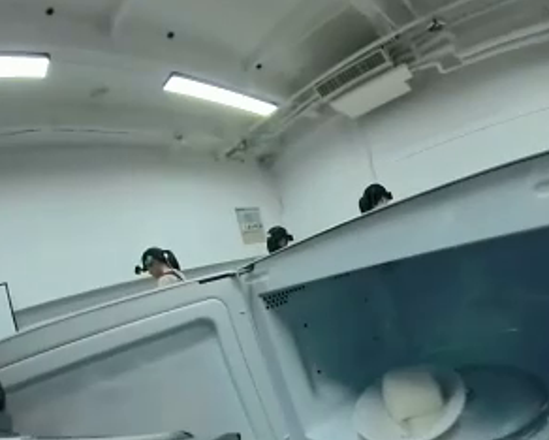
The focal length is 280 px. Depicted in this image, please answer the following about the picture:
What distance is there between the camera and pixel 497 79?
257.2 centimetres

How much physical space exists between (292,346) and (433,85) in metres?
3.87

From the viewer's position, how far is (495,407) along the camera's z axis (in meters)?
0.17

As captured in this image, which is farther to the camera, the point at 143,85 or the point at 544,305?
the point at 143,85

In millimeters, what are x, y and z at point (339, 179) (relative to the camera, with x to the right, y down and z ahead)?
(921, -614, 4232)

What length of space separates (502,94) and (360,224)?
3637mm

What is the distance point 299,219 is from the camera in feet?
15.72

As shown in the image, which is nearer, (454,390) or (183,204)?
(454,390)

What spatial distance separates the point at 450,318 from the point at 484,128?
332.2 centimetres

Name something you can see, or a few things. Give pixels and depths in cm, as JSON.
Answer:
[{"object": "round white plate", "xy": [388, 427], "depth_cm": 21.3}]

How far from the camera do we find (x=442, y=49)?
8.730 ft

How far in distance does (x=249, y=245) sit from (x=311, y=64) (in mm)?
2576

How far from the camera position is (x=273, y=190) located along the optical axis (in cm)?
501.4

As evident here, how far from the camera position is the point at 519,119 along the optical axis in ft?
7.84

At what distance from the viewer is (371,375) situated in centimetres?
36.2

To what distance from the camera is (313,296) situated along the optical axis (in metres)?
0.35

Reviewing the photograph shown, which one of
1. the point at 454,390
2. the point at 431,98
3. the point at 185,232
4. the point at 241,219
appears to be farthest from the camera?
the point at 241,219

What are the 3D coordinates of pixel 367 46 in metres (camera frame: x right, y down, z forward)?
(0.826, -1.848, 2.811)
